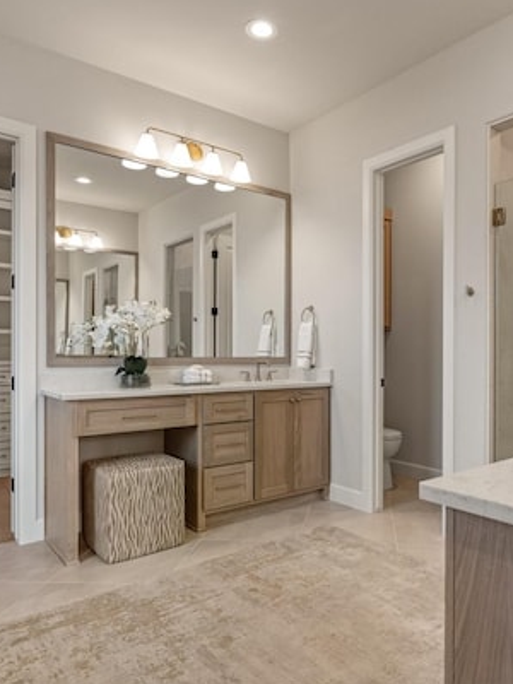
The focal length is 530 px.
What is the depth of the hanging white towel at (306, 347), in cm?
380.1
